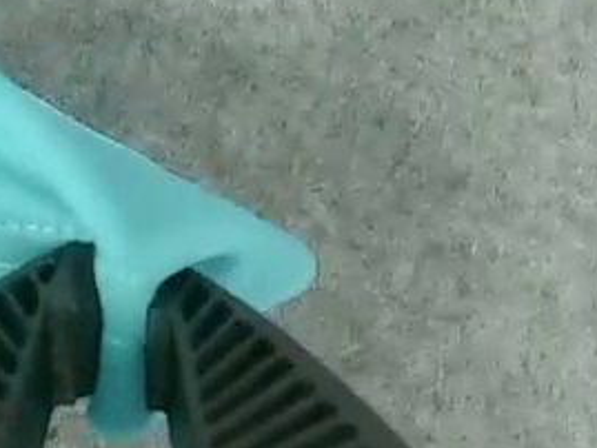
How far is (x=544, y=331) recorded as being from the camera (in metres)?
0.320

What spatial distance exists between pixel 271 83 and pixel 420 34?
0.170 ft

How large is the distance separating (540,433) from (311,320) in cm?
8.3

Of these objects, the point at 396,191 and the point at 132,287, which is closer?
the point at 132,287

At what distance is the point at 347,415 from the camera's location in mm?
102

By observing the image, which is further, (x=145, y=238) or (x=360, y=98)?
(x=360, y=98)

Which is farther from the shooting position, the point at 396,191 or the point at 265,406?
the point at 396,191

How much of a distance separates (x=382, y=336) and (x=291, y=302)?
0.030 metres

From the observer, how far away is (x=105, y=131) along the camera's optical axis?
0.852 ft

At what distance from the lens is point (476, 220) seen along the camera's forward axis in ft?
1.016

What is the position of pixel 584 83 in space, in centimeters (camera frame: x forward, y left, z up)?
(32.7, -9.0, 4.5)

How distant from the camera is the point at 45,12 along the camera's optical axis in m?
0.252

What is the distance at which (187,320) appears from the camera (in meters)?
0.123

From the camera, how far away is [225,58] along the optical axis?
0.900ft

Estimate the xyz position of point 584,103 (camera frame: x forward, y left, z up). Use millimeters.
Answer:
(327, -90, 39)

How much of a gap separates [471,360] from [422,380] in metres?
0.017

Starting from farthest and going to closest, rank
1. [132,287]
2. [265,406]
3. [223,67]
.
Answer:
[223,67], [132,287], [265,406]

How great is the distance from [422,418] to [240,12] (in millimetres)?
128

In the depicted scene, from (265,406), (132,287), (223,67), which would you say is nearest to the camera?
(265,406)

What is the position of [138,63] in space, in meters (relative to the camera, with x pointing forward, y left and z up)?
(0.263, 0.043, 0.043)

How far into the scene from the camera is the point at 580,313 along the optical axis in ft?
1.070

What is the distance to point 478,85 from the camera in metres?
0.310
